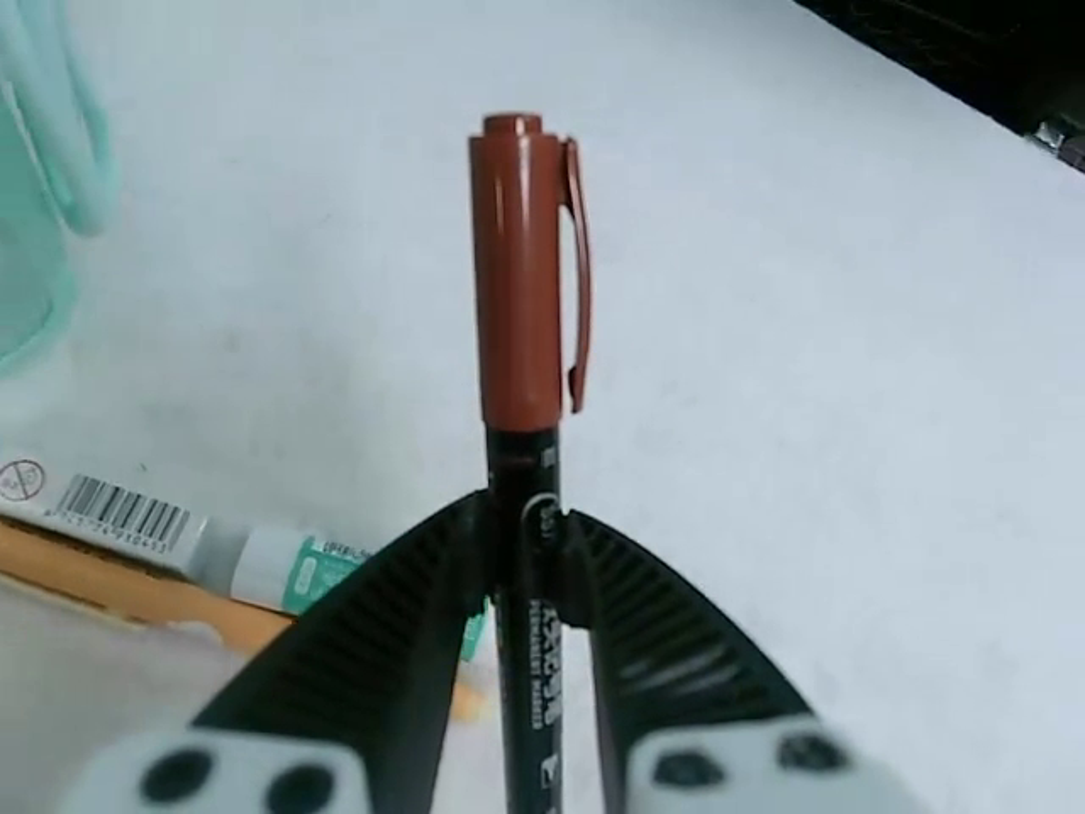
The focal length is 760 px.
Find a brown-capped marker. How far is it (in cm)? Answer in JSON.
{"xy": [523, 273], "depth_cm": 10.6}
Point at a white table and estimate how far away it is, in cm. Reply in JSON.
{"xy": [848, 340], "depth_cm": 27.4}
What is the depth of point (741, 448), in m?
0.247
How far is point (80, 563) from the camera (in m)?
0.181
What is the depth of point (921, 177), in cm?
31.4
